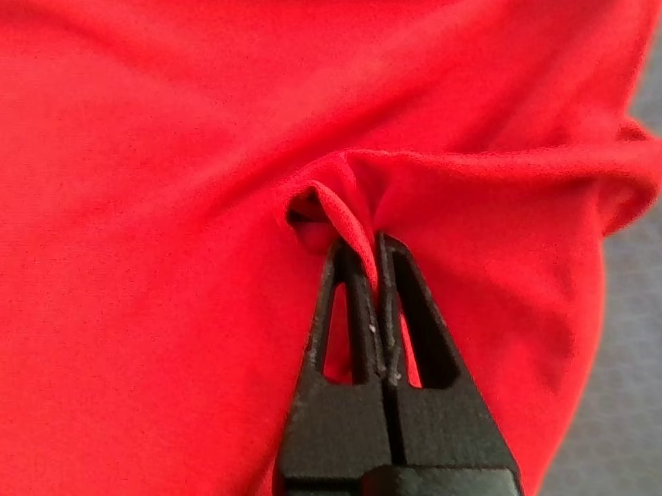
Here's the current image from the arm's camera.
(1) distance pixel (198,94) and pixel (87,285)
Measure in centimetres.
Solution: ~6.5 cm
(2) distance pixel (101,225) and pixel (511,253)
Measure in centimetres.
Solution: ~11.8 cm
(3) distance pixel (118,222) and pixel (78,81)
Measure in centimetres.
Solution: ~4.5 cm
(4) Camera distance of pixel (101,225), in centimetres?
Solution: ~12.8 cm
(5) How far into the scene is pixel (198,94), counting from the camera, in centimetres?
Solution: ~13.5 cm
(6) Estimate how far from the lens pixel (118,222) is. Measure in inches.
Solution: ~5.0 in
